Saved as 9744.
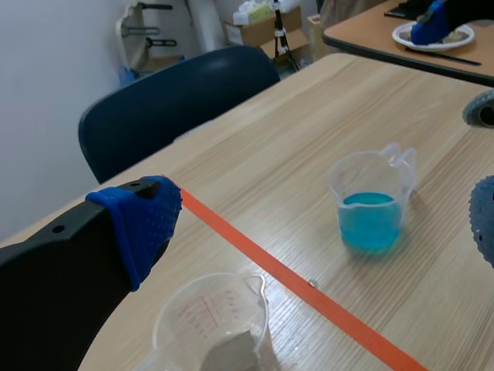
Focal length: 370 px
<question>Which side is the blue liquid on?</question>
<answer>right</answer>
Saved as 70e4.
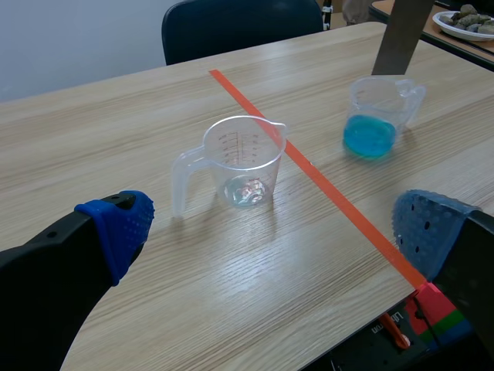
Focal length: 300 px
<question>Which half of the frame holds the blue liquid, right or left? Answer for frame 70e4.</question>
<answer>right</answer>
